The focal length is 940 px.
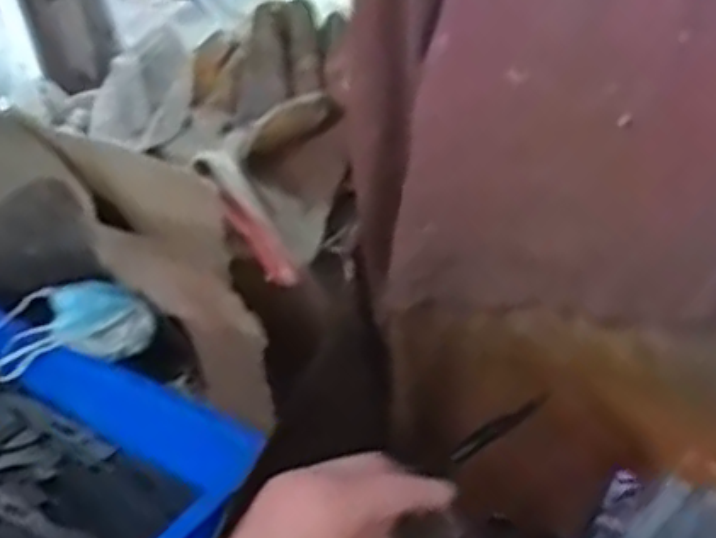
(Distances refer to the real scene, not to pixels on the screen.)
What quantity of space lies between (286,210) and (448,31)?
0.148 meters

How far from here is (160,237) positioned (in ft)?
1.890

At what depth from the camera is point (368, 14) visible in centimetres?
53.7

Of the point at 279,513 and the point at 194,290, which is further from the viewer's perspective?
the point at 194,290

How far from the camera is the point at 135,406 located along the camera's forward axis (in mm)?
723

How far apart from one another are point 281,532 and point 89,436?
0.408 metres

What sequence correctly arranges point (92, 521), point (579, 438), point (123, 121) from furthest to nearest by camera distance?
point (92, 521)
point (123, 121)
point (579, 438)

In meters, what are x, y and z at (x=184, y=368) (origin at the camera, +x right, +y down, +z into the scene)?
(-0.144, 0.083, 0.793)

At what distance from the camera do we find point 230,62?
649 millimetres

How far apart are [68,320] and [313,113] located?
25.7cm

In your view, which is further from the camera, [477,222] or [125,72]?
[125,72]

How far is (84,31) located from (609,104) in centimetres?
42.2

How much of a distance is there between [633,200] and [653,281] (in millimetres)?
41

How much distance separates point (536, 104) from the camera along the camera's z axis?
469 millimetres

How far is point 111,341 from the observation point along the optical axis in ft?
2.357

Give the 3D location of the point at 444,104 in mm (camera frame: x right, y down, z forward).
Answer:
(45, -86, 489)

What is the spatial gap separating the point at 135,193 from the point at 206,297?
7.6 centimetres

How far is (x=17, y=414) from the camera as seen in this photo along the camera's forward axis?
80.0 cm

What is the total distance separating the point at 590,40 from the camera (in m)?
0.457

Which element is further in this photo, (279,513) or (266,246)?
(266,246)

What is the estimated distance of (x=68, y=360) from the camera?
710mm

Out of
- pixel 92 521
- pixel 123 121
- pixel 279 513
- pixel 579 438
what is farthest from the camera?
pixel 92 521

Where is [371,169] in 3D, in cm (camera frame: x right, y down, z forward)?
(0.8, -6.0, 56.5)
